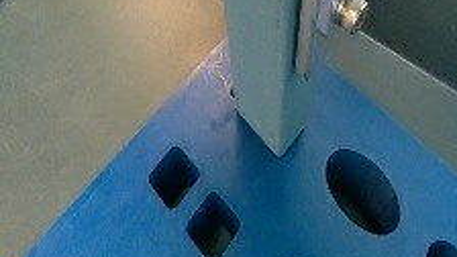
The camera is 22.4cm above the work surface.
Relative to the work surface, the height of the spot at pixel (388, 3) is 3.0cm.
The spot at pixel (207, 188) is 5.0cm above the work surface.
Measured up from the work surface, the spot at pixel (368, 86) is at 0.0cm.
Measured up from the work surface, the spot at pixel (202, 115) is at 4.9cm.
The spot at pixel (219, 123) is 5.0cm above the work surface.
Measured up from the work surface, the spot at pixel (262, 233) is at 4.9cm.
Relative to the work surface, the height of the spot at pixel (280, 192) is 4.9cm.
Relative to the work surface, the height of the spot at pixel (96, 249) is 4.9cm.
